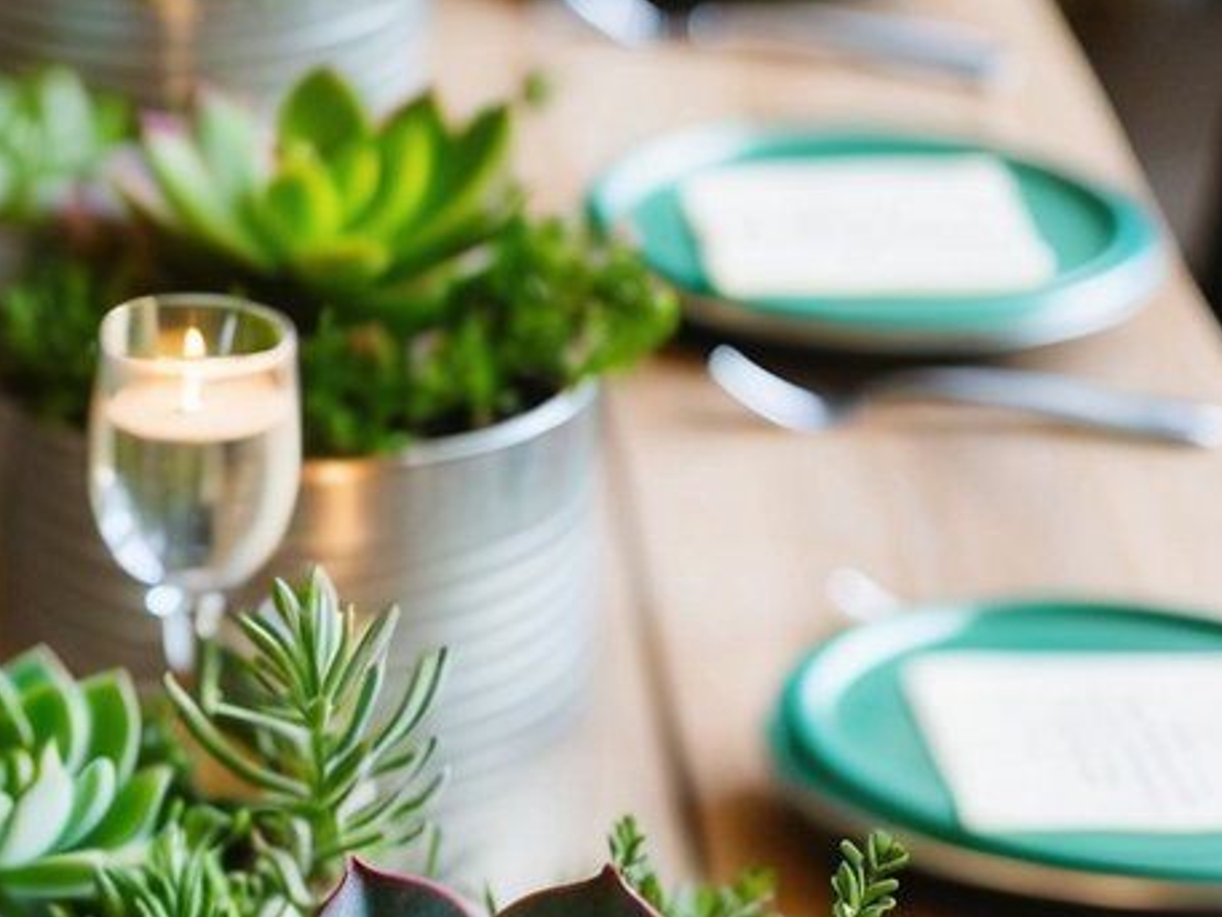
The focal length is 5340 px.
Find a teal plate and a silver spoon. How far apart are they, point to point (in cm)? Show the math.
Teal plate: at (894, 319), depth ≈ 175.5 cm
Silver spoon: at (966, 394), depth ≈ 174.4 cm
Difference in the image plane ≈ 3.4 cm
Depth difference = 175.5 - 174.4 = 1.1 cm
Total distance = sqrt(difference in the image plane^2 + depth difference^2) = sqrt(3.4^2 + 1.1^2) = 3.6 cm
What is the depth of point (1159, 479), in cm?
169.7
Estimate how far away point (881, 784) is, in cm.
149.2
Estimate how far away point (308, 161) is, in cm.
147.1
